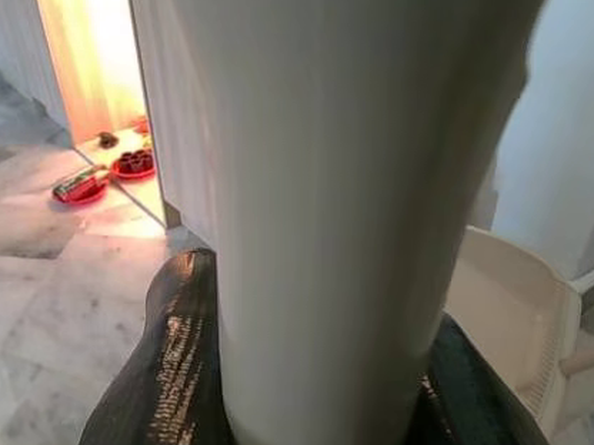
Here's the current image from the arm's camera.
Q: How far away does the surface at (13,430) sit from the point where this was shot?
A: 0.975 m
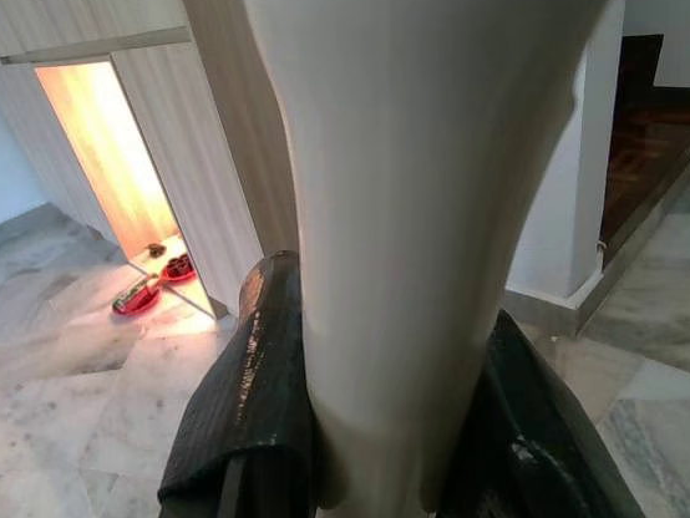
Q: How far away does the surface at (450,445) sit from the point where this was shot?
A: 0.065 m
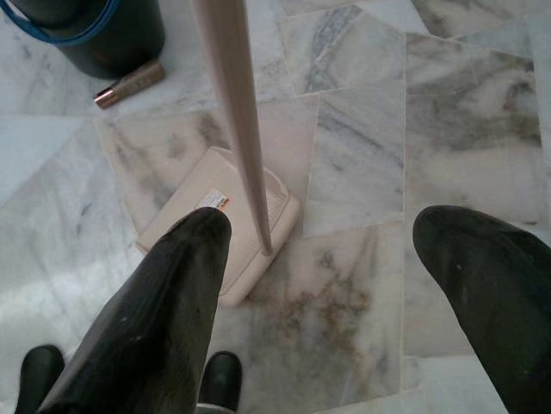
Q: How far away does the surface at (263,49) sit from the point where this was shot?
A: 0.804 m
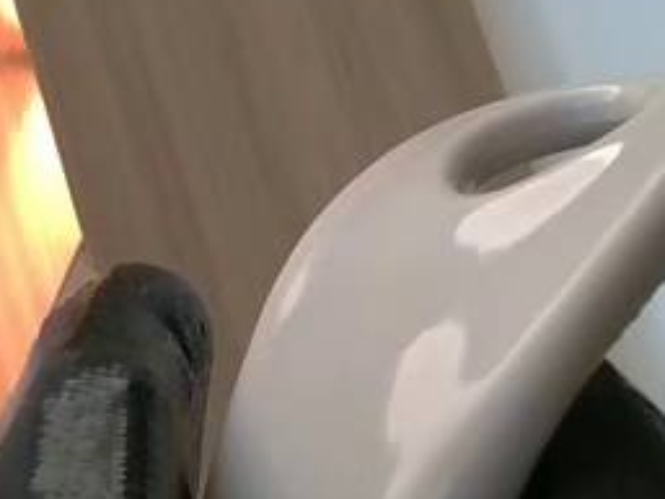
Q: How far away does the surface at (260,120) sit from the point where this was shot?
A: 0.936 m
